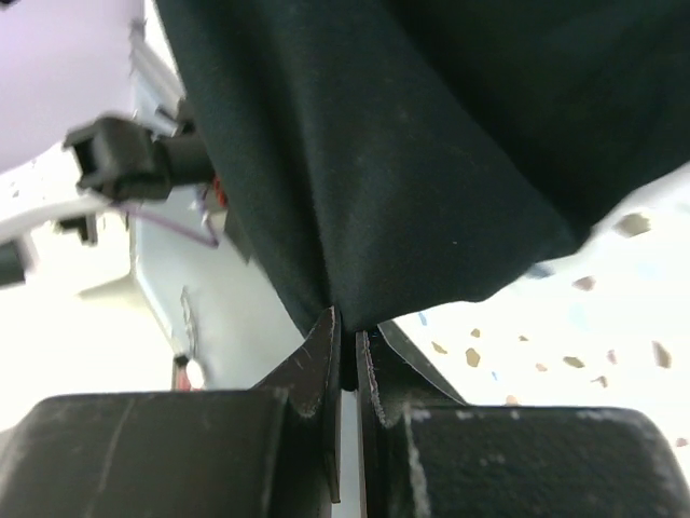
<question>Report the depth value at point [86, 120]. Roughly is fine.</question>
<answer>Roughly 70 cm from the viewpoint.</answer>
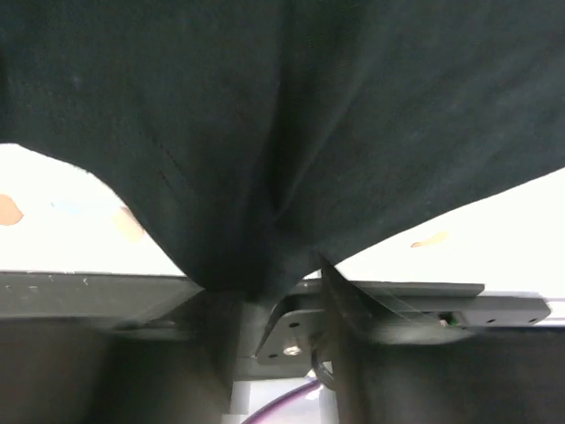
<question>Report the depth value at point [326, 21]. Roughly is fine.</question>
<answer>Roughly 9 cm from the viewpoint.</answer>
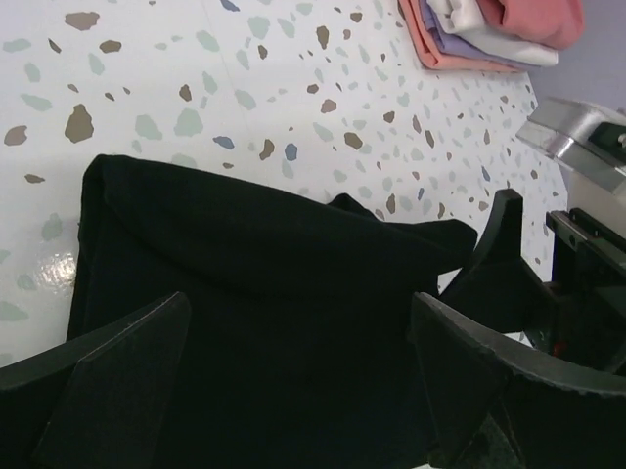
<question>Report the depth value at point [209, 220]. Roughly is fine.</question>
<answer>Roughly 23 cm from the viewpoint.</answer>
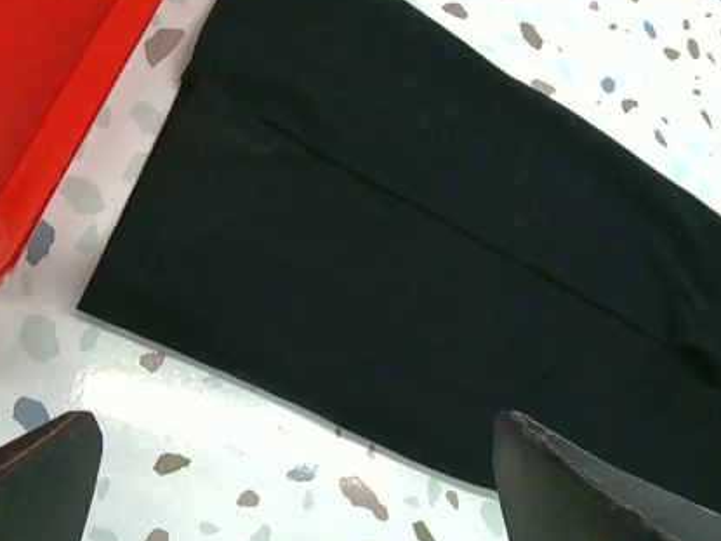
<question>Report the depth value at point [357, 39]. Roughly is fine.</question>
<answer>Roughly 38 cm from the viewpoint.</answer>
